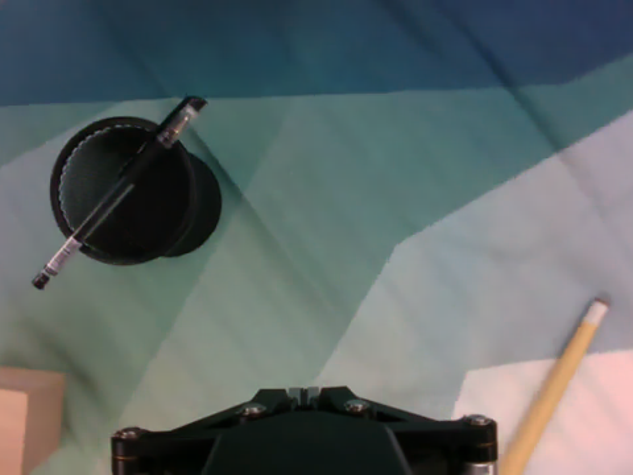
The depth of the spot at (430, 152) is 44.2cm.
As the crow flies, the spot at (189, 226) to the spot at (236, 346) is 12.2cm.
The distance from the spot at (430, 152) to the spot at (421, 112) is 3.0cm.
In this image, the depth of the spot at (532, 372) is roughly 43.4cm.
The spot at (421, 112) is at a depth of 44.3cm.
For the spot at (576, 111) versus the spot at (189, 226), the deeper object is the spot at (576, 111).
